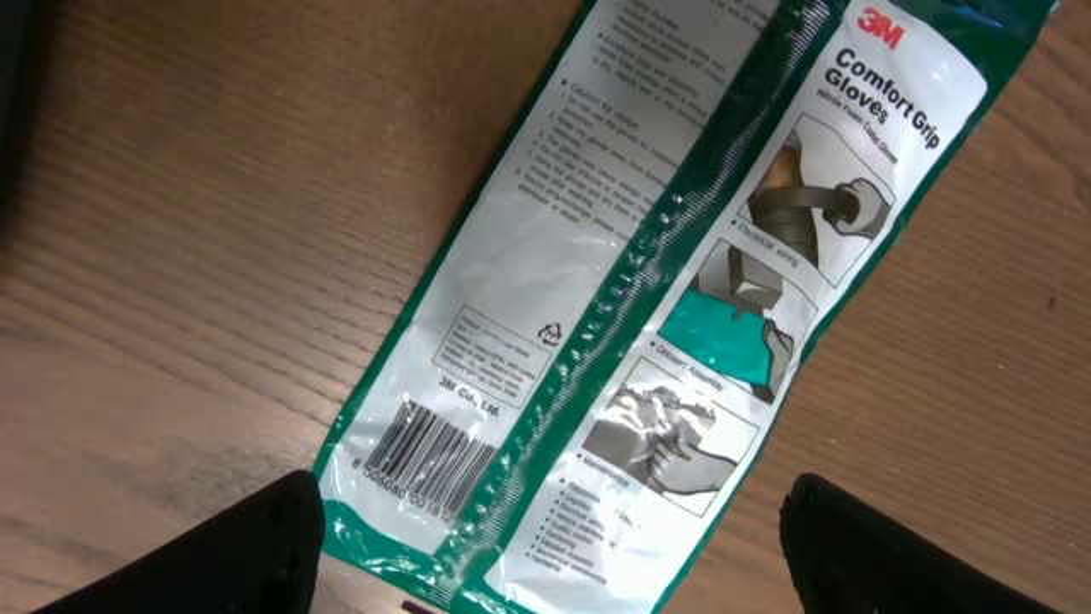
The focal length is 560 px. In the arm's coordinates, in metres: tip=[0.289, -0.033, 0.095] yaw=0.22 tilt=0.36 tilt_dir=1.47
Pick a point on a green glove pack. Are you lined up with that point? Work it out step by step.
Green glove pack: pixel (682, 290)
Where the gripper would land: (514, 374)
Error right in the picture ≈ 0.055 m
Error up in the picture ≈ 0.030 m
Picture right, in the arm's axes = (cos(yaw), sin(yaw)) = (cos(0.22), sin(0.22)) = (0.976, 0.218)
Picture up, in the arm's axes = (-sin(yaw), cos(yaw)) = (-0.218, 0.976)
Move = error right * picture right + error up * picture up = 0.055 * (0.976, 0.218) + 0.030 * (-0.218, 0.976) = (0.047, 0.041) m
New position = tip + move = (0.289, -0.033) + (0.047, 0.041) = (0.336, 0.008) m
Distance to move = sqrt(0.047^2 + 0.041^2) = 0.062 m
Lined up (within 0.02 m)? 0.062 >= 0.02, so no
